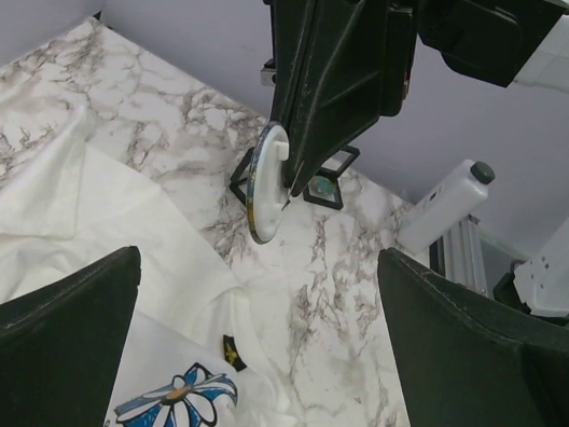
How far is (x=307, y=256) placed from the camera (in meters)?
0.605

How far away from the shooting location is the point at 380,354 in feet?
1.833

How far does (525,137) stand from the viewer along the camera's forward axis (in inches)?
28.85

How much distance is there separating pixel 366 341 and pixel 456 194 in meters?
0.252

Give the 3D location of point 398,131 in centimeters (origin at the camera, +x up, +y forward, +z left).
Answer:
(15.3, 78.4, -21.1)

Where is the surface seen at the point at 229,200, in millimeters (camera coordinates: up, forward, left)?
(19, 598, 79)

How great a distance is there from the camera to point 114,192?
20.11 inches

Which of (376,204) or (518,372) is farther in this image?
(376,204)

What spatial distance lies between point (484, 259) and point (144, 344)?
2.233 ft

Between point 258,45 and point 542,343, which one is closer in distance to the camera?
point 542,343

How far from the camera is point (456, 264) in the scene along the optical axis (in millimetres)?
759

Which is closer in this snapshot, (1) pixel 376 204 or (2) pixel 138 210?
(2) pixel 138 210

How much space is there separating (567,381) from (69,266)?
1.458ft

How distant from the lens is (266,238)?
14.6cm

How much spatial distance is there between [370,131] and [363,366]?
439 mm

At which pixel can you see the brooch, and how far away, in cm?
[271,182], 14.8 cm

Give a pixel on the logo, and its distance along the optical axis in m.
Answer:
[234, 352], 0.459 m

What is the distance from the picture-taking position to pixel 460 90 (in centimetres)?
70.8

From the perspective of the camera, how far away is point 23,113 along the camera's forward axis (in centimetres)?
52.3
